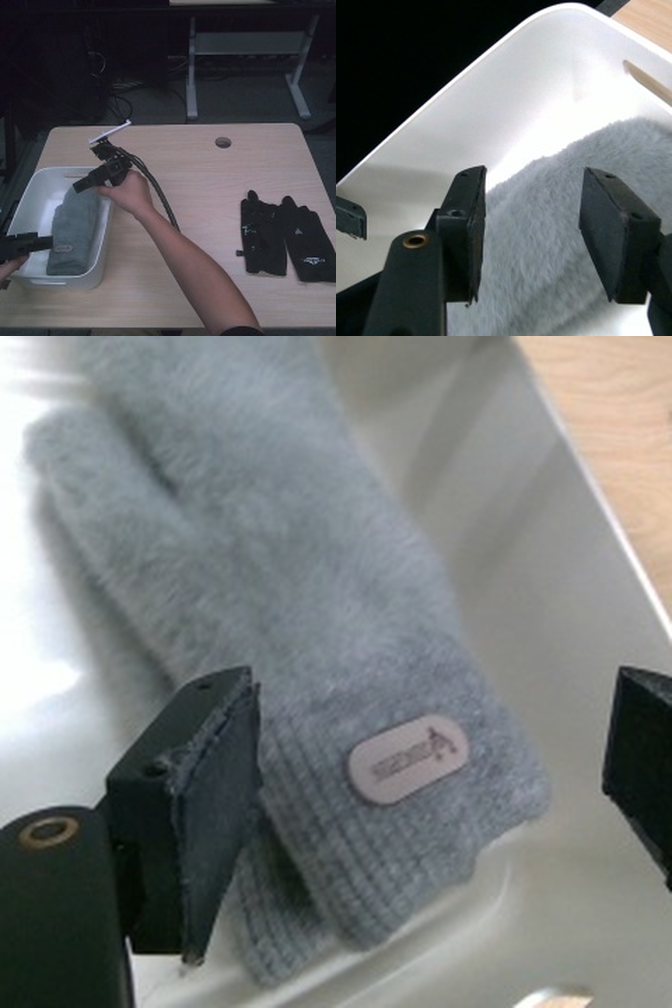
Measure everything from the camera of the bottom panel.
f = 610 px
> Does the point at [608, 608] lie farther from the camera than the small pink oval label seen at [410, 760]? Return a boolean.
true
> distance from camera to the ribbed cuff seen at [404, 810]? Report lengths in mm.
148 millimeters
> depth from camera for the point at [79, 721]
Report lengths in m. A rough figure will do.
0.19 meters
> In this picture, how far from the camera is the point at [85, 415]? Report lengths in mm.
178 millimeters
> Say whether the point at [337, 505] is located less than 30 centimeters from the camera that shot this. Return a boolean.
true
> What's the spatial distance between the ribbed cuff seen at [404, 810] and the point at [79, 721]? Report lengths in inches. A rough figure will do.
4 inches
